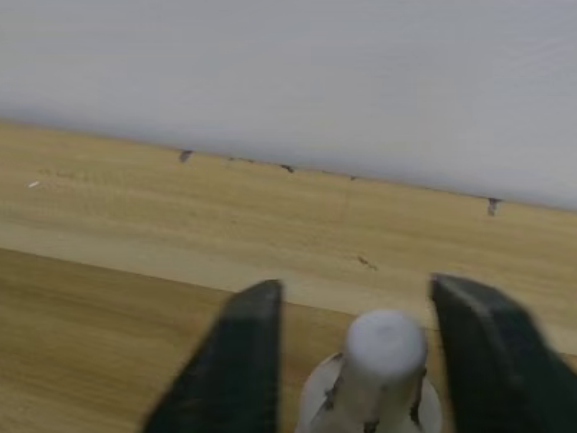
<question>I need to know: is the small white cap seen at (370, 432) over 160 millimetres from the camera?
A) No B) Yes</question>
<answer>A</answer>
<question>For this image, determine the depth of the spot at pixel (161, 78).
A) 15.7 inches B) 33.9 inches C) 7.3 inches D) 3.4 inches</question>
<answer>C</answer>
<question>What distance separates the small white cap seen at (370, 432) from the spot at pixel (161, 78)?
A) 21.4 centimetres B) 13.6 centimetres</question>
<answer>B</answer>
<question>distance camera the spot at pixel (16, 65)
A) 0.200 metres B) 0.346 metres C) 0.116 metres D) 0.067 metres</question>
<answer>A</answer>
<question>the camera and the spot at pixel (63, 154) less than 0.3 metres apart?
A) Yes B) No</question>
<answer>A</answer>
